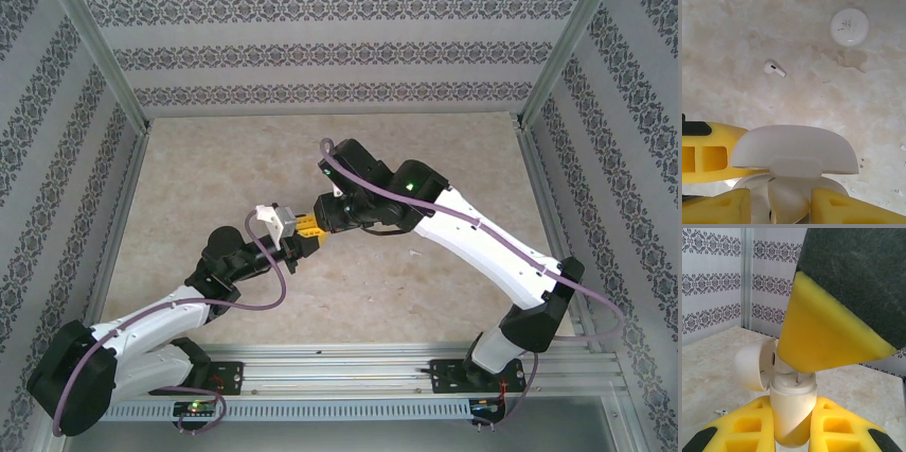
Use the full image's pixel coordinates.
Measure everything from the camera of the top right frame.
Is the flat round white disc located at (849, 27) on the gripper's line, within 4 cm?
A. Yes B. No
B
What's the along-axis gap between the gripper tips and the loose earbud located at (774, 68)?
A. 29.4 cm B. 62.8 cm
A
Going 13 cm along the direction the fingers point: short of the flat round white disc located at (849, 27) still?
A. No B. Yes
B
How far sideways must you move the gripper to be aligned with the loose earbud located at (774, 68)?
0.6 cm left
